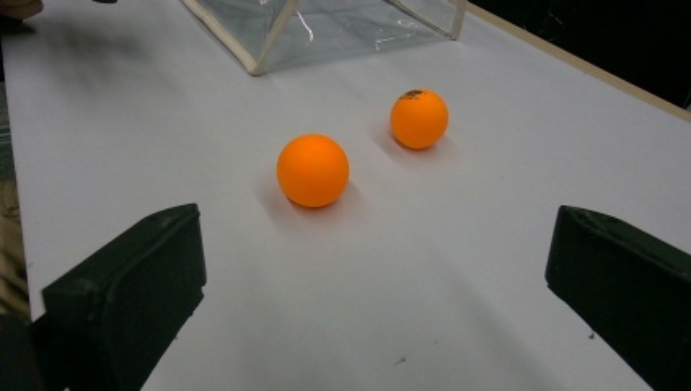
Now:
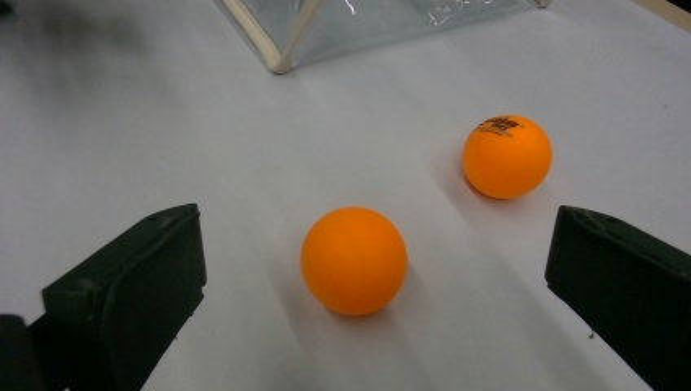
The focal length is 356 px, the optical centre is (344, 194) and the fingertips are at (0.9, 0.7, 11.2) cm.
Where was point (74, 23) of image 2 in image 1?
[88, 39]
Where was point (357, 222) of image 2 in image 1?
[316, 142]
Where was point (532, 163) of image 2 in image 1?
[434, 120]
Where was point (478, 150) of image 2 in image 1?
[398, 113]
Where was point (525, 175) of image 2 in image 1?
[431, 128]
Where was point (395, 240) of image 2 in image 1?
[340, 153]
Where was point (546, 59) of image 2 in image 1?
[456, 71]
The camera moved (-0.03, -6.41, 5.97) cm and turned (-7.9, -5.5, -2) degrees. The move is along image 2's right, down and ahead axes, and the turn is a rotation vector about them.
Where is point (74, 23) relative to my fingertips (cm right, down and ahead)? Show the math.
In image 1: (88, 39)
Lens distortion: small
With the camera's turn undone = (88, 39) rotated by (7.9, 5.5, 2) degrees = (127, -20)
Parallax in x = 127 - 74 = 53 px
Pixels from centre = 127 - 344 = -217 px
Depth = (focal length * move right - pixels from centre * move ahead) / parallax = (356 * (-0.03) - (-217) * 5.97) / 53 = (-10.68 - (-1295.49)) / 53 = 1284.81 / 53 = 24.2 cm
Right of the camera ≈ -18.6 cm
Down from the camera ≈ -11.8 cm
Offset = (right, down, depth) - fingertips = (-18.6, -11.8, 24.2) - (0.9, 0.7, 11.2) = (-19.5, -12.5, 13.0) cm
Is that point where the fingertips would close? no
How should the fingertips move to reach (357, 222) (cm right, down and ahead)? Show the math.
In image 1: (316, 142)
Lens distortion: small
With the camera's turn undone = (316, 142) rotated by (7.9, 5.5, 2) degrees = (353, 90)
Parallax in y = 90 - 222 = -132 px
Pixels from centre = 90 - 194 = -104 px
Depth = (focal length * move down - pixels from centre * move ahead) / parallax = (356 * (-6.41) - (-104) * 5.97) / (-132) = (-2281.96 - (-620.88)) / (-132) = -1661.08 / (-132) = 12.6 cm
Right of the camera = (x - centre x) * depth / focal length = (357 - 344) * 12.6 / 356 = 0.5 cm
Down from the camera = (y - centre y) * depth / focal length = (222 - 194) * 12.6 / 356 = 1.0 cm
Offset = (right, down, depth) - fingertips = (0.5, 1.0, 12.6) - (0.9, 0.7, 11.2) = (-0.4, 0.3, 1.4) cm
Is that point where the fingertips would close? maybe
